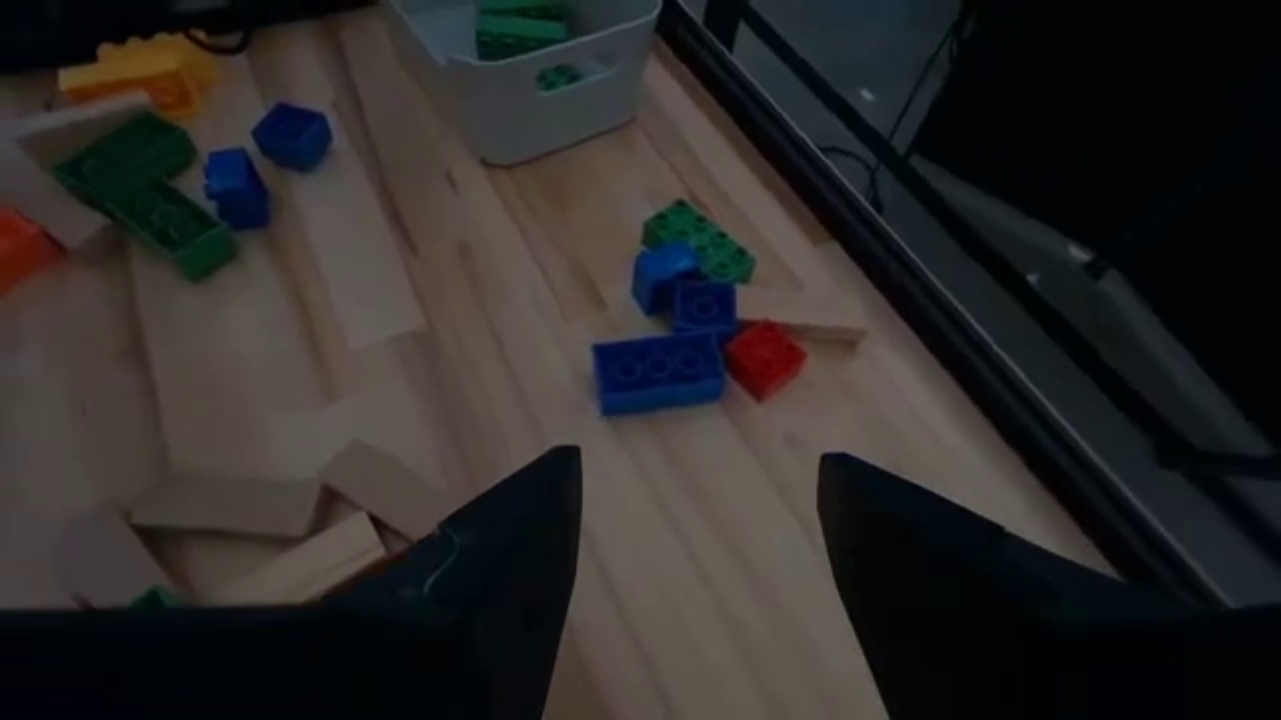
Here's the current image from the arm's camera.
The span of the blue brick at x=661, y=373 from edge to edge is 3.7 cm.
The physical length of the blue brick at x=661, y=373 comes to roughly 6.5 cm.
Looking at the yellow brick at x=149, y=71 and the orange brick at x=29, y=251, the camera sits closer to the orange brick.
